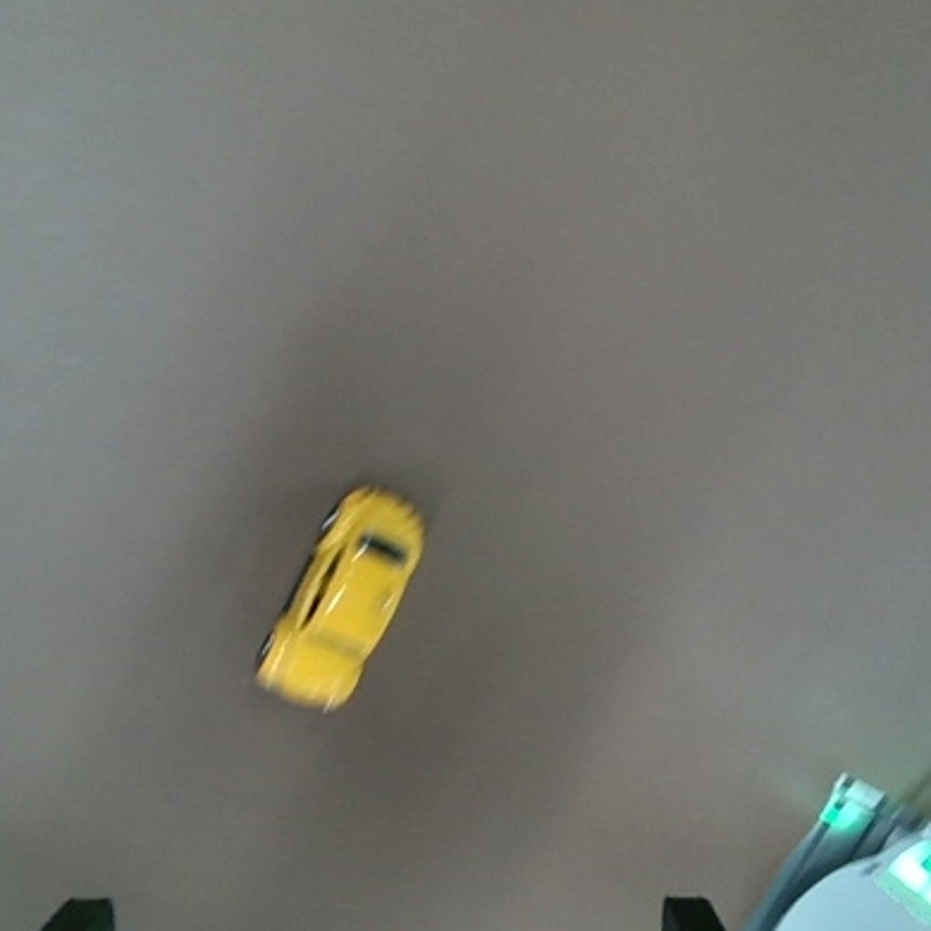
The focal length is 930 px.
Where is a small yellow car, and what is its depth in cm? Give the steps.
Location: (349, 590)
Edge pixels: (293, 699), (395, 494)
Size in pixels = sqrt((395 - 293)^2 + (699 - 494)^2) = 229 px
Physical size ≈ 10.8 cm
Depth = focal length * physical size / size in pixels = 930 * 10.8 / 229 = 43.9 cm
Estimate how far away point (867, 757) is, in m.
0.61
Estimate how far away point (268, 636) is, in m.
0.45
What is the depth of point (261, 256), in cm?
41.1
